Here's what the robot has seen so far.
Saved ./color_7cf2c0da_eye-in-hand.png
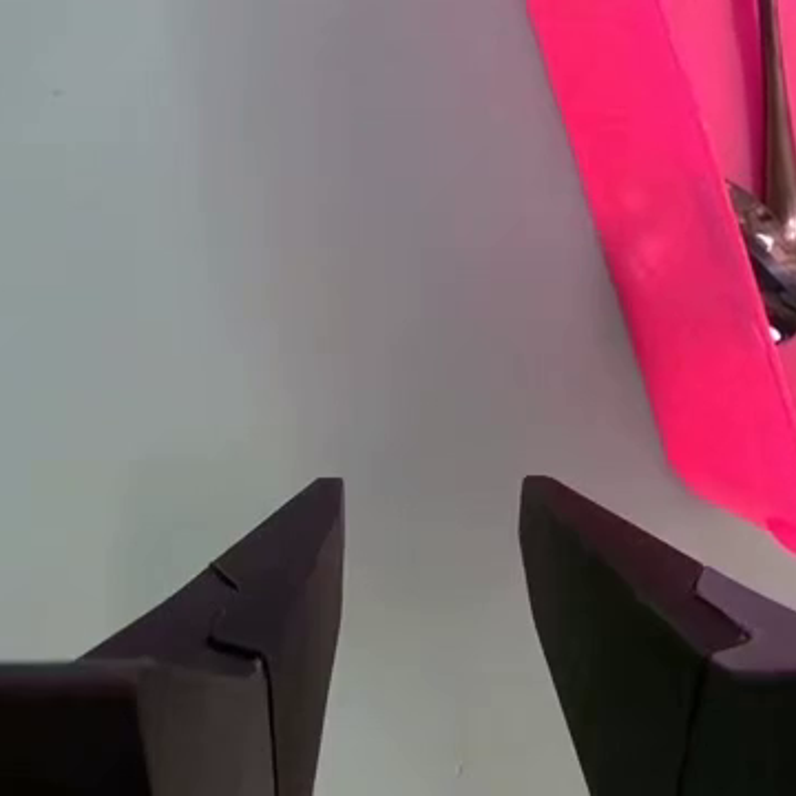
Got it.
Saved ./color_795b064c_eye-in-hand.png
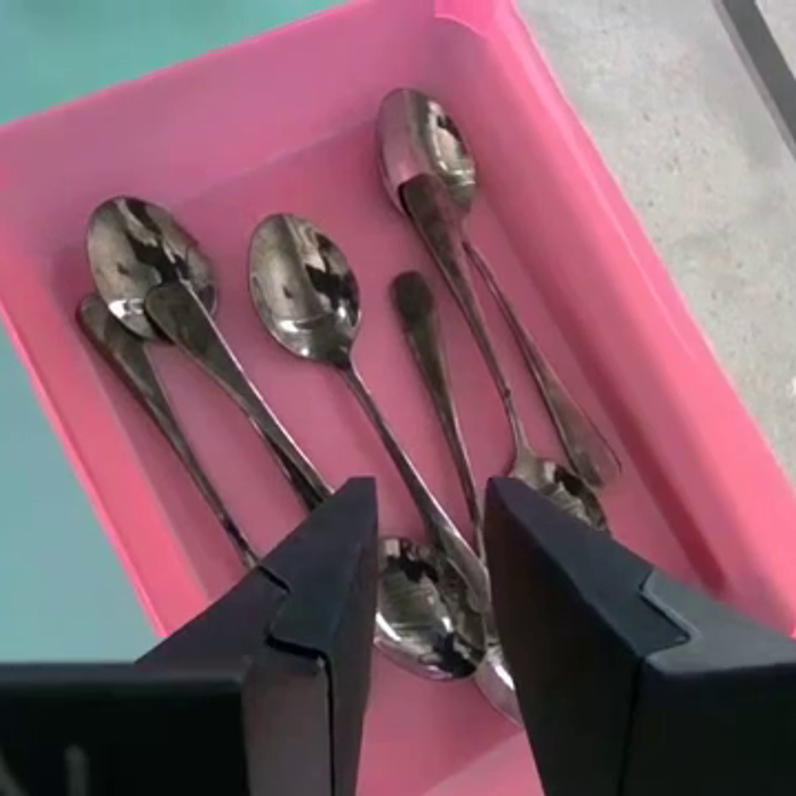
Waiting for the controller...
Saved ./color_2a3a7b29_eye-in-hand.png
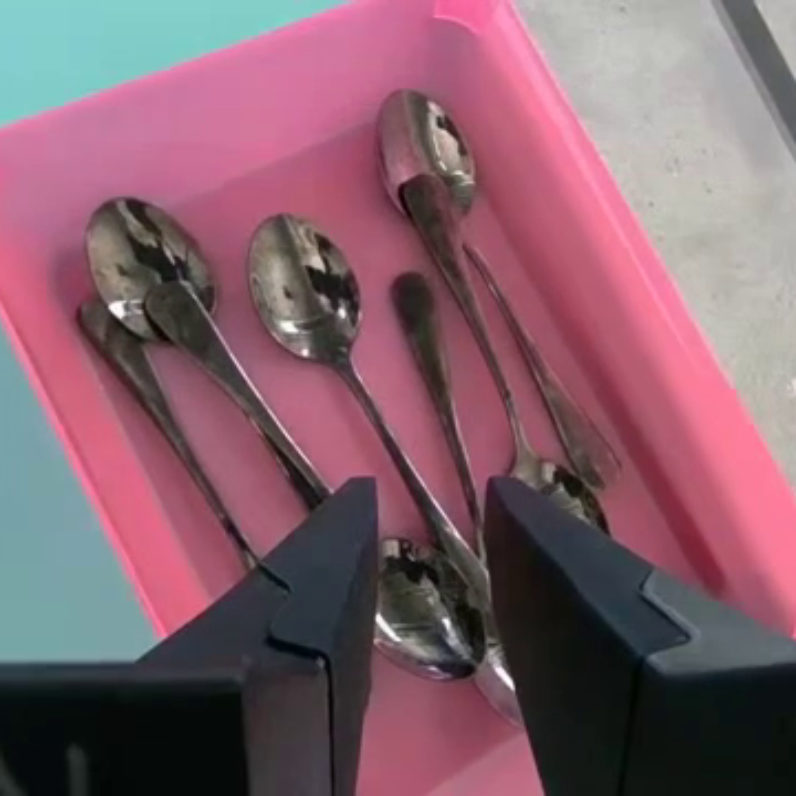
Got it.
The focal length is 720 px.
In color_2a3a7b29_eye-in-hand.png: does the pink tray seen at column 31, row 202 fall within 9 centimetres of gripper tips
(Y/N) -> N
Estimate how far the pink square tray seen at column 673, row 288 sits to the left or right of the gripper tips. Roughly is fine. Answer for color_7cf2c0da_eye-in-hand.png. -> Maybe 6 centimetres right.
